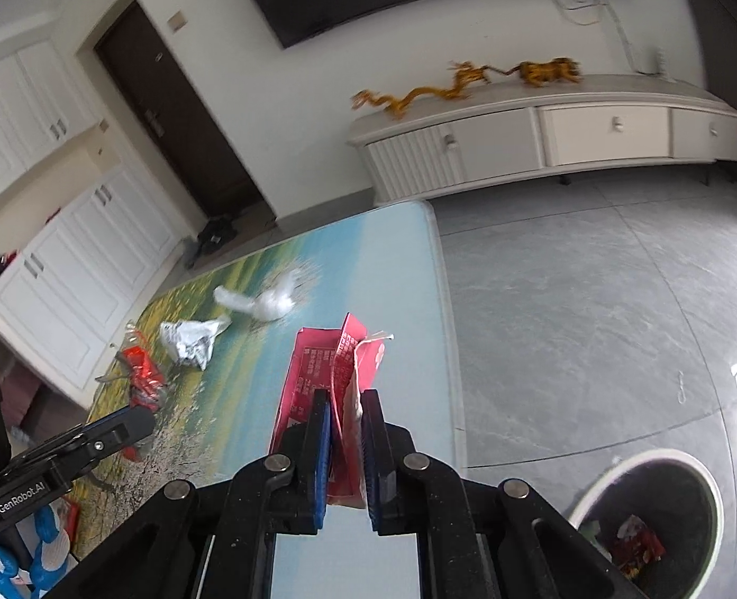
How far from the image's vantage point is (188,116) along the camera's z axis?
1735 mm

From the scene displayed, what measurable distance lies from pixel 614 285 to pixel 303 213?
1.367m

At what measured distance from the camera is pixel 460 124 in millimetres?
894

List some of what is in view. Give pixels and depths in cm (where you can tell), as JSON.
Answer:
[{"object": "round white-rimmed bin", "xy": [709, 489]}, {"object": "paper ball", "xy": [191, 343], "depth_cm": 31.8}, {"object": "grey tiled floor", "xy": [588, 319], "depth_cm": 67.7}, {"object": "tabletop", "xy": [392, 266], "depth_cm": 32.7}]

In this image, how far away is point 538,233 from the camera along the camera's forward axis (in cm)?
94.8

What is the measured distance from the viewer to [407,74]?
100.8 cm

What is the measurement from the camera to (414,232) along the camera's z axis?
0.355m

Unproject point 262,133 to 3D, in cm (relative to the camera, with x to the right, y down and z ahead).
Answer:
(-45.6, -75.2, 126.6)

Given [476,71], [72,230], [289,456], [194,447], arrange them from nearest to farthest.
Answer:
[289,456], [194,447], [476,71], [72,230]

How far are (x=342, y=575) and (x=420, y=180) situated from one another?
110.6cm

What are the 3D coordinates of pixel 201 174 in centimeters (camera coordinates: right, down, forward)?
(-123.0, -95.9, 209.2)

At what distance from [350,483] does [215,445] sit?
21.4cm

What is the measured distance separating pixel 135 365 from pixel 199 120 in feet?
7.484

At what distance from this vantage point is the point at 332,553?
15.5 cm

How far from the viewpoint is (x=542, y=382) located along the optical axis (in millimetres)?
627

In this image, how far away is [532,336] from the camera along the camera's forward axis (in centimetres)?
71.8

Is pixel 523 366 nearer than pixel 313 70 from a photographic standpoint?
Yes

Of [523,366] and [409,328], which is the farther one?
[523,366]
